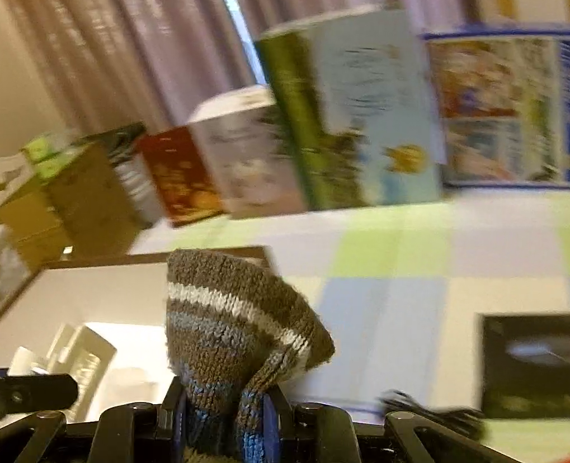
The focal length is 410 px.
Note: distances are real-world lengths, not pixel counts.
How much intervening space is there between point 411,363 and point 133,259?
31.4 cm

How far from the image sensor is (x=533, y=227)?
47.1cm

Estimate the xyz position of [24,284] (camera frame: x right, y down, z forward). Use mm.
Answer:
(-341, 63, 472)

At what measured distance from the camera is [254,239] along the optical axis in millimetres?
622

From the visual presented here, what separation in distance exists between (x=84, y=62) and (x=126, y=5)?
39.2 cm

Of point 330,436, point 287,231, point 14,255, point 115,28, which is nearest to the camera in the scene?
point 330,436

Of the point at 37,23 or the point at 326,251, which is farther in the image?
the point at 37,23

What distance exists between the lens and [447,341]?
1.236 ft

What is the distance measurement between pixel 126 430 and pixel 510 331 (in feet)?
1.076

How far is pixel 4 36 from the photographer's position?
1518 mm

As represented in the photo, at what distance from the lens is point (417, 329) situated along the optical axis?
40.2cm

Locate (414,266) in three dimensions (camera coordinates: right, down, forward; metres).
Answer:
(0.154, 0.038, 0.479)

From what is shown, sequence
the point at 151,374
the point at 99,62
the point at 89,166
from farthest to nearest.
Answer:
the point at 99,62
the point at 89,166
the point at 151,374

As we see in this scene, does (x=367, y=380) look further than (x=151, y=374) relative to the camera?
No

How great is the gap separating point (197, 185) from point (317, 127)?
23.4 centimetres

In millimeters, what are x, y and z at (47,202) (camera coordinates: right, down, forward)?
(-692, -105, 1094)

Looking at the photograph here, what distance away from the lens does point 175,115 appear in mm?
1653

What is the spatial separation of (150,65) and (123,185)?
0.504m

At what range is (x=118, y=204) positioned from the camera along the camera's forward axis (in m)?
1.446

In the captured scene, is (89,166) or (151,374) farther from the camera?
(89,166)

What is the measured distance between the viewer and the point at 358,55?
478 millimetres

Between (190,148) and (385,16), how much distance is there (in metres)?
0.361

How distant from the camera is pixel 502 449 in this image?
0.270 m
